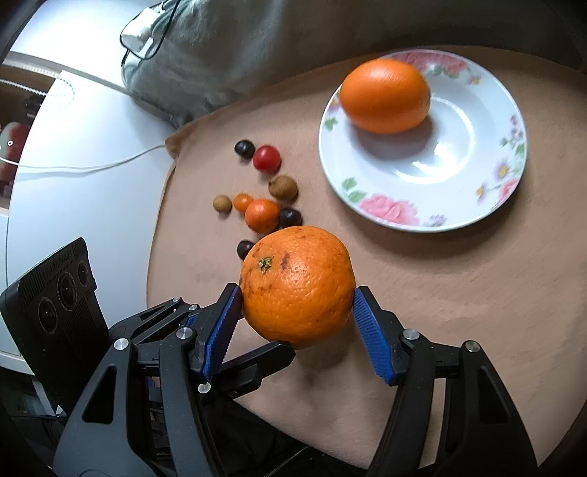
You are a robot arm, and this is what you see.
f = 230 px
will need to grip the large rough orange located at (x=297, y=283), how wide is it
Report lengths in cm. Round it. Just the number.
7
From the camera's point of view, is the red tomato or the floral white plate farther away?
red tomato
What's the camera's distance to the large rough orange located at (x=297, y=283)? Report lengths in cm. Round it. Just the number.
10
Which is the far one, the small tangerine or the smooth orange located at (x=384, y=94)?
small tangerine
